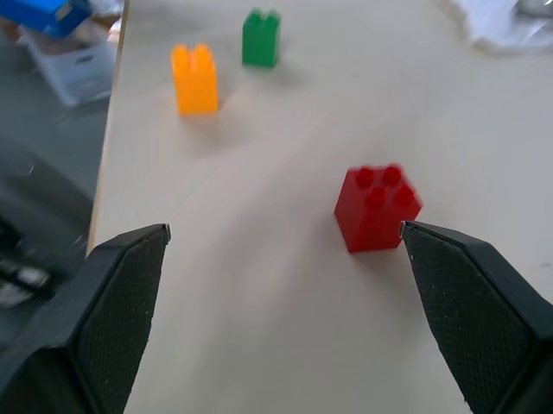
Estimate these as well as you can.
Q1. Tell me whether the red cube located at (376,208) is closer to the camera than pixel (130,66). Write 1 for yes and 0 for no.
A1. 1

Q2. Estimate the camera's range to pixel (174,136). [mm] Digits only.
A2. 249

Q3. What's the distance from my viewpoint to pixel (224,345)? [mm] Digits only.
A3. 145

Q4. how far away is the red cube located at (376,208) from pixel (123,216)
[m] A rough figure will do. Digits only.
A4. 0.14

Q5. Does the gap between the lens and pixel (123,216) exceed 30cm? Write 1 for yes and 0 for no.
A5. 0

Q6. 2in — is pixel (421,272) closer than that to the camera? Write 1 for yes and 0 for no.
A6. 0

